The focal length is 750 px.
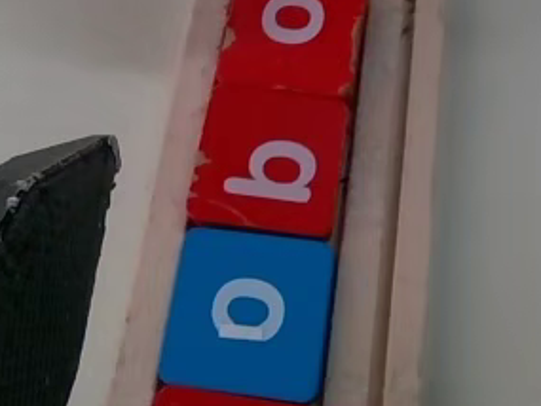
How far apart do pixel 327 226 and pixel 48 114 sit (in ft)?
0.242

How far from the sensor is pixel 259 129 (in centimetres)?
16.1

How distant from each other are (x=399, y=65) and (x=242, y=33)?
0.037 meters

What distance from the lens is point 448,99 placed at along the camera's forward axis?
16.8 centimetres

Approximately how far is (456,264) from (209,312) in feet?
0.169

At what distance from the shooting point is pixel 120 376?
0.155 metres

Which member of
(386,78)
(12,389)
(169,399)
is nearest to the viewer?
(12,389)

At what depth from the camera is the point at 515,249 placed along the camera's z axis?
0.157m

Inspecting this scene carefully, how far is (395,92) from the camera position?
16.6 centimetres

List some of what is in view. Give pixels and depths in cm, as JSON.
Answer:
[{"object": "wooden tray", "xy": [412, 124], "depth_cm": 16.3}]

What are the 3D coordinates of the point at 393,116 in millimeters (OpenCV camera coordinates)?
(27, -19, 165)

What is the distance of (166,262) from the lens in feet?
0.523

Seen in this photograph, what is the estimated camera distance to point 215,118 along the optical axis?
6.40 inches

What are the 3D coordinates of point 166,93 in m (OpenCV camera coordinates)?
(-0.025, -0.026, 0.177)

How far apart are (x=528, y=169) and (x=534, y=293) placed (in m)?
0.027

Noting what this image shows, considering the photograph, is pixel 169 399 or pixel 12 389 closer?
pixel 12 389

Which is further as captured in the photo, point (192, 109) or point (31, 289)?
point (192, 109)

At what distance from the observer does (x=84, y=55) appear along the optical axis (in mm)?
183
